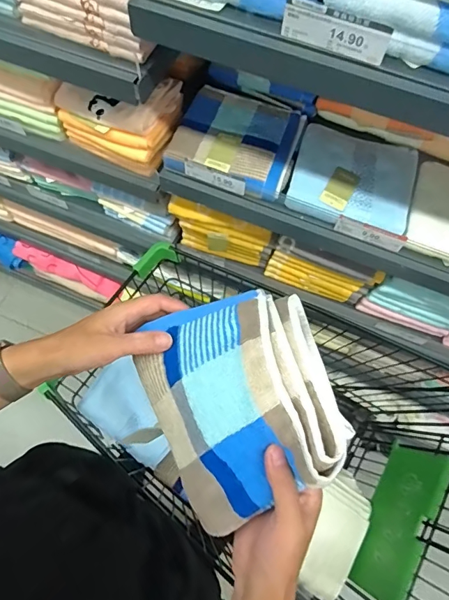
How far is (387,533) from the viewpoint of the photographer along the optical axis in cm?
78.3

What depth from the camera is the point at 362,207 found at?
61.8 cm

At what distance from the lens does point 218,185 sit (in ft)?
2.162

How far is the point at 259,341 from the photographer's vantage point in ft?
1.134

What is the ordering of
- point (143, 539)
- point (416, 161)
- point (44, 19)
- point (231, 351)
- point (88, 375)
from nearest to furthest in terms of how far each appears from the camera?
point (231, 351)
point (143, 539)
point (44, 19)
point (416, 161)
point (88, 375)

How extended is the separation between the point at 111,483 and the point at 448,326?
0.671m

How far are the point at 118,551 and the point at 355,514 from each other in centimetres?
59.4

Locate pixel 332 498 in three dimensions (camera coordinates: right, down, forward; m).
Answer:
(0.210, 0.382, 0.840)

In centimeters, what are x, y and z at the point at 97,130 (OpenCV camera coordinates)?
(-21.0, -28.1, 68.6)

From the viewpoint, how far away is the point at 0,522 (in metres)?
0.325

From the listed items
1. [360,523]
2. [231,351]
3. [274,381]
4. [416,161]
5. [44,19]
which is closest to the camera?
[274,381]

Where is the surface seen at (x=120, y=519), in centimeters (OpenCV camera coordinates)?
(-10.1, 21.4, 43.3)

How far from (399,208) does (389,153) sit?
0.375 ft

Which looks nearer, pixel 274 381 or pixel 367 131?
pixel 274 381

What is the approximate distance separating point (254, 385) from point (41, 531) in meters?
0.199

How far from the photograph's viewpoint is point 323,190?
2.060 feet

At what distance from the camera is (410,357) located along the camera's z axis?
75.0 centimetres

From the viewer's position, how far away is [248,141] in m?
0.673

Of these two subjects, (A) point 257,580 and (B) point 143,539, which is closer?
(A) point 257,580

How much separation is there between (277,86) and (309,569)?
2.899 feet

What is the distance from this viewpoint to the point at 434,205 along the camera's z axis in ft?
2.063

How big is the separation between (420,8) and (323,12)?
8.2 centimetres

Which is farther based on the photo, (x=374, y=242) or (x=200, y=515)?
(x=374, y=242)
